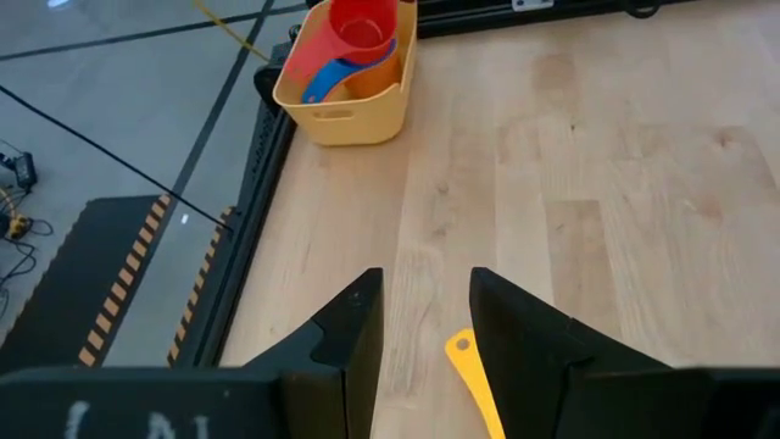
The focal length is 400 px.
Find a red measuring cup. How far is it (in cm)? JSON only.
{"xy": [354, 37], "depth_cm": 46.9}
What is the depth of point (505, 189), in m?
0.394
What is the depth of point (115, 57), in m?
2.612
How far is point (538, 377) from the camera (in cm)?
6.8
